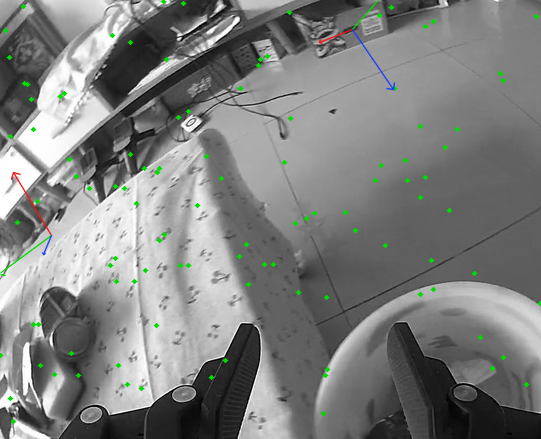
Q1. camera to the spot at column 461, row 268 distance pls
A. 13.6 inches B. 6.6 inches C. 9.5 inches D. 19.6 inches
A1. D

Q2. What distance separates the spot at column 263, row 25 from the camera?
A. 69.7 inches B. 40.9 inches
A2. B

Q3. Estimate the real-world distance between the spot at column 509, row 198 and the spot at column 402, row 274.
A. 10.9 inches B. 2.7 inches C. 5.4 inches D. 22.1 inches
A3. A

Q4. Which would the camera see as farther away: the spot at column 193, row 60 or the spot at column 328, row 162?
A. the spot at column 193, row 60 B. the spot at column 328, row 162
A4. A

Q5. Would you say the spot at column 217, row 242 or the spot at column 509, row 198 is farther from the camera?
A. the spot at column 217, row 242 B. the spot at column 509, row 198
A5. B

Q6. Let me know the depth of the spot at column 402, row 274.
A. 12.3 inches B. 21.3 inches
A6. B

